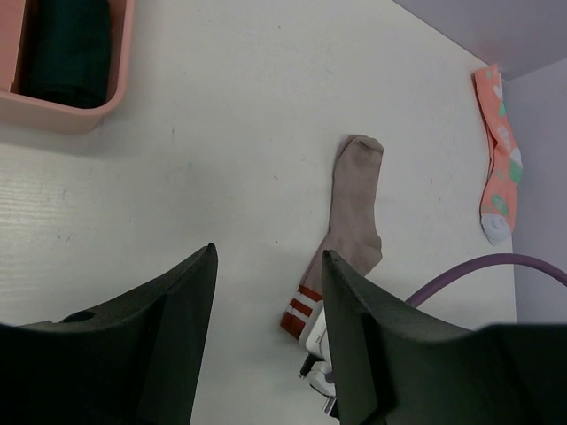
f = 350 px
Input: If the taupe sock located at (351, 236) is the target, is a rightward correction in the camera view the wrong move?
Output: No
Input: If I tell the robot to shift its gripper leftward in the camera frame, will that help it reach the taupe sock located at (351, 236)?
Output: No
